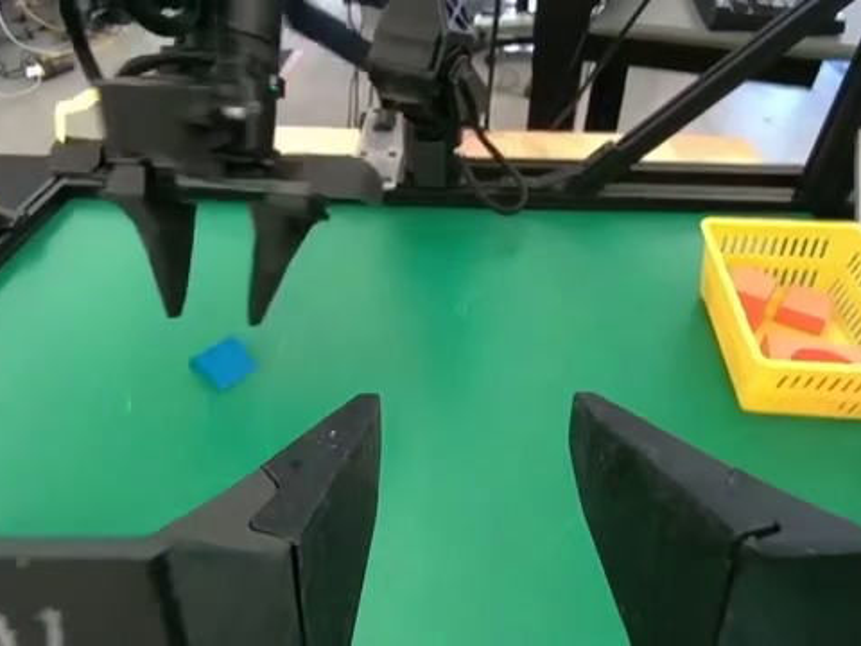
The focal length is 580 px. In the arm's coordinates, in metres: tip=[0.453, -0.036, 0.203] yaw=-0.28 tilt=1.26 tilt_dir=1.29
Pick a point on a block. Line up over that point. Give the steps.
Block: pixel (223, 365)
Spot straight below the gripper: below the image
Error right in the image ~ -0.148 m
Error up in the image ~ 0.224 m
Image right, in the arm's axes = (cos(yaw), sin(yaw)) = (cos(-0.28), sin(-0.28)) = (0.961, -0.276)
Image up, in the arm's axes = (-sin(yaw), cos(yaw)) = (0.276, 0.961)
Move = error right * image right + error up * image up = -0.148 * (0.961, -0.276) + 0.224 * (0.276, 0.961) = (-0.080, 0.256) m
Goal = tip + move = (0.453, -0.036) + (-0.080, 0.256) = (0.373, 0.220) m
Distance to move = sqrt((-0.080)**2 + 0.256**2) = 0.268 m
Lined up before moving (within 0.02 m)? 0.268 >= 0.02, so no
